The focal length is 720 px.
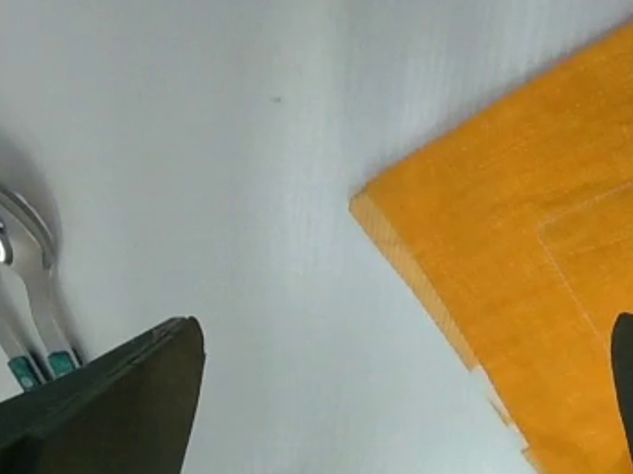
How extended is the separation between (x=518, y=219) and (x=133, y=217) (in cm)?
16.1

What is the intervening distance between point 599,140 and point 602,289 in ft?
0.182

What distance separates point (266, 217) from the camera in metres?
0.291

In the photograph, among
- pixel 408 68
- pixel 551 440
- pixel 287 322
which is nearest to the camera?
pixel 408 68

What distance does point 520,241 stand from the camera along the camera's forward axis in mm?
257

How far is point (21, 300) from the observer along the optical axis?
13.85 inches

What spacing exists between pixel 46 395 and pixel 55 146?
0.227m

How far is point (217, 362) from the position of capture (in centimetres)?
32.7

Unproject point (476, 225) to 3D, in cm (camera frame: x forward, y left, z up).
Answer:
(26.0, -5.9, 0.4)

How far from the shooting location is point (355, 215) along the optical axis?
277mm

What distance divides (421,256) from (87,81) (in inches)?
5.90

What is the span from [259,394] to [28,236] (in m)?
0.119

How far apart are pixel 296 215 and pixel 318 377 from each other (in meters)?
0.073

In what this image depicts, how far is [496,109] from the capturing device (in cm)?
24.4

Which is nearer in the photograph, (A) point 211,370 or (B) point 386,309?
(B) point 386,309

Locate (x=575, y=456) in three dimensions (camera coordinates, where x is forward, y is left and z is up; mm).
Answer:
(277, -104, -88)

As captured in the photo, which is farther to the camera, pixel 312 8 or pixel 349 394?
pixel 349 394

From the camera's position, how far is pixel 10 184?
1.082 ft

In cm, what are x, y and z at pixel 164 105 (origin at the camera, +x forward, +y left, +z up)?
(28.9, 5.9, 5.1)

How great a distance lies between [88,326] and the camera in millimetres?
344

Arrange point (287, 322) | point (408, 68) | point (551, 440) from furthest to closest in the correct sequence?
1. point (287, 322)
2. point (551, 440)
3. point (408, 68)

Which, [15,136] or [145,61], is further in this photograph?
[15,136]

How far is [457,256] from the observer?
0.267 m
